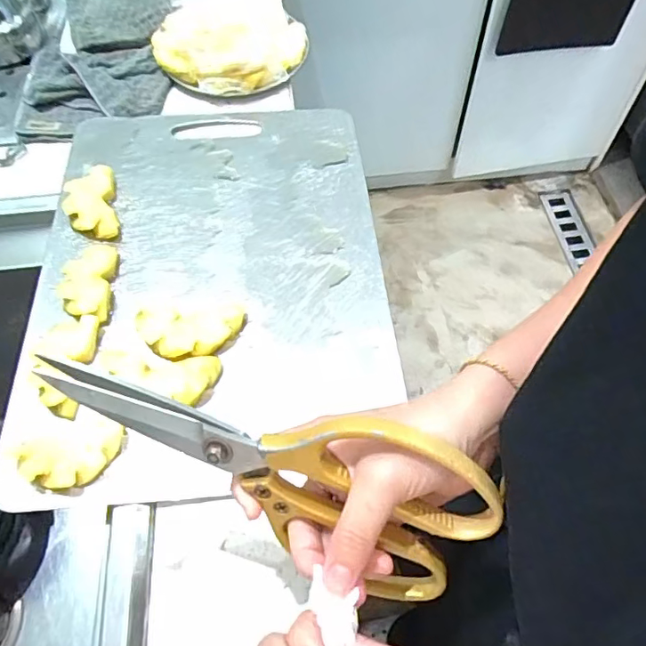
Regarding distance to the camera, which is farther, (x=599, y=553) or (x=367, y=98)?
(x=367, y=98)

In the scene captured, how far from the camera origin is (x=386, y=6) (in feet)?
3.699

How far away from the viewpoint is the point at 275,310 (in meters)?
0.426

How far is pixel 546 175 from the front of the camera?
1461 mm

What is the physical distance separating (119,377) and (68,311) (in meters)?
0.076

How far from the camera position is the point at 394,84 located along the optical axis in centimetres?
134.4

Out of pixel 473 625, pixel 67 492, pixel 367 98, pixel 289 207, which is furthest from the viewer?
pixel 367 98

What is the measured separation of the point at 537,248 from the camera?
1382mm

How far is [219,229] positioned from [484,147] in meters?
1.085

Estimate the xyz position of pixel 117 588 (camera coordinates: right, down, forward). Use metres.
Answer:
(-0.125, 0.161, 0.326)

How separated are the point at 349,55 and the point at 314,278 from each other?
3.238 ft

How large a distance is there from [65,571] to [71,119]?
0.480 m

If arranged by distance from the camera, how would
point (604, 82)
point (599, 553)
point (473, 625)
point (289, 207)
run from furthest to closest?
point (604, 82) > point (289, 207) > point (473, 625) > point (599, 553)

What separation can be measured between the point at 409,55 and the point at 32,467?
1.242 metres

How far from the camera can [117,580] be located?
1.083ft

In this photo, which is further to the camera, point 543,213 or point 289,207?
point 543,213

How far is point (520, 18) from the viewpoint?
104.9cm

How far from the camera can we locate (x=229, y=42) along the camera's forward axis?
0.543 m

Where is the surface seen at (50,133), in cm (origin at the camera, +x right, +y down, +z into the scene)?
(-26.8, -18.6, 52.8)

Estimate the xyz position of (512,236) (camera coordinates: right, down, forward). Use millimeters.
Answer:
(498, -227, 1407)

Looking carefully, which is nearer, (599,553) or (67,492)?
(599,553)

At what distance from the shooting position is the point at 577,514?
0.206 meters

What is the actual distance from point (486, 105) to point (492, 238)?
33.5cm
